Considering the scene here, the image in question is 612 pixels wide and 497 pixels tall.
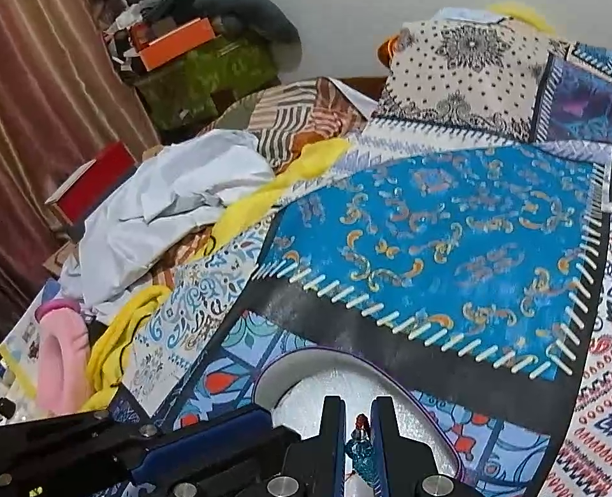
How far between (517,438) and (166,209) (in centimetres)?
65.5

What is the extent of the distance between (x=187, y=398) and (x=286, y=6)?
1653mm

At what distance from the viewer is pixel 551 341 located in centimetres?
17.4

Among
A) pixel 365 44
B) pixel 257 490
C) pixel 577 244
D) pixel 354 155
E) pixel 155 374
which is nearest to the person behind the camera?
pixel 257 490

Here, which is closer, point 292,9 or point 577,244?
point 577,244

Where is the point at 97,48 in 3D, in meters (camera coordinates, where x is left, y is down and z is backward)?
(0.923, -0.910, -1.393)

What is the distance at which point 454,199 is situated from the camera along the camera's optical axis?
0.263m

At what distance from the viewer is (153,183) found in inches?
30.08

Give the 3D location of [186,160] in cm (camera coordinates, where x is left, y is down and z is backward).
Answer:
(26.8, -20.3, -84.6)

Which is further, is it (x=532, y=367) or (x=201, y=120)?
(x=201, y=120)

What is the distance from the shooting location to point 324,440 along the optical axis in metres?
0.089

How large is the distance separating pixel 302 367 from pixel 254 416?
0.165 ft

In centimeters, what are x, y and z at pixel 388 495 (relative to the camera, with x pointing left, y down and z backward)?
(-1.6, 5.1, -6.9)

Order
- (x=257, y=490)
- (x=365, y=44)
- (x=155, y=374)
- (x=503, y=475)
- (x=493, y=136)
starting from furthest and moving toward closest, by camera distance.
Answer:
(x=365, y=44) → (x=493, y=136) → (x=155, y=374) → (x=503, y=475) → (x=257, y=490)

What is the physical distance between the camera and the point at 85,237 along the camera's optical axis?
0.750 metres

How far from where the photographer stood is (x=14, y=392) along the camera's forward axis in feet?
1.942

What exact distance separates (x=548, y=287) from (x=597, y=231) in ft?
0.208

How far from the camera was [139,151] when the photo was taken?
1.657 metres

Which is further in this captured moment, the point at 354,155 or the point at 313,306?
the point at 354,155

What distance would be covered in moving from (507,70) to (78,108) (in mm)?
1641

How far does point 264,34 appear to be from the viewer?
1.468 meters

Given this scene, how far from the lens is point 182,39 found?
1.250 metres

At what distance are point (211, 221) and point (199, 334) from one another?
0.382 metres
